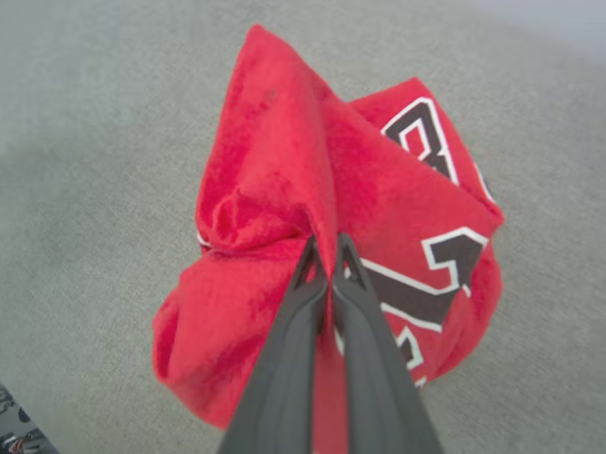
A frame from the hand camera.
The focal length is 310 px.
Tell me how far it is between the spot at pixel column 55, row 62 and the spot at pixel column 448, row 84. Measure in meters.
0.373 m
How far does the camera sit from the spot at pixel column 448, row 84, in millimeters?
236 mm
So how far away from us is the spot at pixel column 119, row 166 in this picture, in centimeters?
25.5 cm
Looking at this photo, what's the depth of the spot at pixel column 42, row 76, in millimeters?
307 mm
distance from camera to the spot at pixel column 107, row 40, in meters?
0.308 m
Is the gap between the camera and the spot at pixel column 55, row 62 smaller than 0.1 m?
no
